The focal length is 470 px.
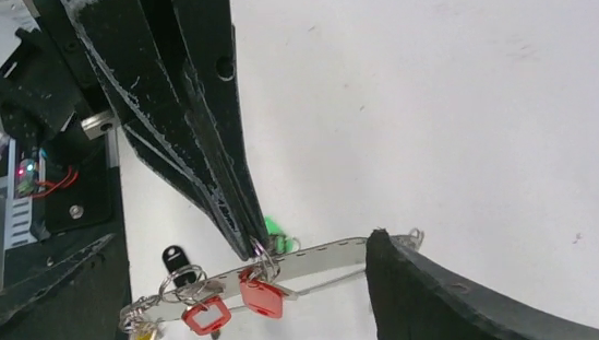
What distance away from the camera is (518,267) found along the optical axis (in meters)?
0.433

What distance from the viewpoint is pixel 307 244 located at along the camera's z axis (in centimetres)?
44.4

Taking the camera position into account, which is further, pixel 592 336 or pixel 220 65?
pixel 220 65

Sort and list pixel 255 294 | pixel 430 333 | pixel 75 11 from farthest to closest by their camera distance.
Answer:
pixel 255 294 > pixel 75 11 > pixel 430 333

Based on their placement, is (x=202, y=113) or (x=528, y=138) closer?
(x=202, y=113)

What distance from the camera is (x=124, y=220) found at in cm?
45.9

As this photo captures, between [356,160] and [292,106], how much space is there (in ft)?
0.313

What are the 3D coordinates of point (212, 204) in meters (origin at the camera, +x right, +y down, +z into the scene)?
(-0.035, 0.014, 0.184)

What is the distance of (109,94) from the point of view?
15.7cm

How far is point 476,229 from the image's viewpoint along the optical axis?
17.77 inches

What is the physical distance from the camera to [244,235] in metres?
0.191

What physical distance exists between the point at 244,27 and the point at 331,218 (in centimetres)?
27.8

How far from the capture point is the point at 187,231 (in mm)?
452

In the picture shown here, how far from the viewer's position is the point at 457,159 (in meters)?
0.489

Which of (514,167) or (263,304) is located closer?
(263,304)

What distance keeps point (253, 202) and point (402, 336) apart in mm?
86

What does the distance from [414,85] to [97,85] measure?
1.372 ft

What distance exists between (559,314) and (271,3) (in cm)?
46.4

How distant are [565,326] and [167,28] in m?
0.137

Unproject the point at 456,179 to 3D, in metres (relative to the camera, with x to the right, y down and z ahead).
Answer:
(0.152, 0.010, 0.478)

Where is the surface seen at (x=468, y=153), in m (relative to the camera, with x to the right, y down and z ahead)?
(0.168, -0.016, 0.492)

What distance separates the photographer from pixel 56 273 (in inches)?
3.96

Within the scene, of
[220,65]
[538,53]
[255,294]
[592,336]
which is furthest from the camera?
[538,53]
